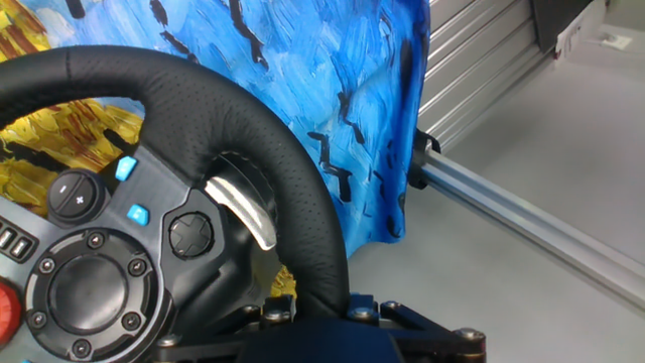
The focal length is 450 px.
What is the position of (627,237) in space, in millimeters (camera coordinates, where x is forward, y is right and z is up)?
(730, 483, -96)

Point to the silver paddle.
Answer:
[247,212]

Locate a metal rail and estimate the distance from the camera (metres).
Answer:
(524, 212), 0.469 metres

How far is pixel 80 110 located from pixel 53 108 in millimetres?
20

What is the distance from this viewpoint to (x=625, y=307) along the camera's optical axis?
40.1cm

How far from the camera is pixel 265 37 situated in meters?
0.398

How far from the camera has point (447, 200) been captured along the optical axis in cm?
83.4

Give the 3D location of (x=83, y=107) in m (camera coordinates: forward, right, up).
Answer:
(0.363, -0.193, 0.056)

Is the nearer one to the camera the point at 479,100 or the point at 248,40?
the point at 248,40

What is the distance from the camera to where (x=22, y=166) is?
0.350 m

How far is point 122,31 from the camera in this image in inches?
12.91

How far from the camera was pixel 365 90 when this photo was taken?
48.5cm

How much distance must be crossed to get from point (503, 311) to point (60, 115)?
0.627 meters

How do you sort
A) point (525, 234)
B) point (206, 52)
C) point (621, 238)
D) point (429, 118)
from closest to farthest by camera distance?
1. point (206, 52)
2. point (525, 234)
3. point (429, 118)
4. point (621, 238)

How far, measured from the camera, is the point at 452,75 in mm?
625

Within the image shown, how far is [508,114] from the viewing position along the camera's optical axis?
96.4 centimetres

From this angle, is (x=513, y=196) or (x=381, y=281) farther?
(x=381, y=281)

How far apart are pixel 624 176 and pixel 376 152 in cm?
52.6

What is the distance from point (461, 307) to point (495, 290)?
2.31 inches
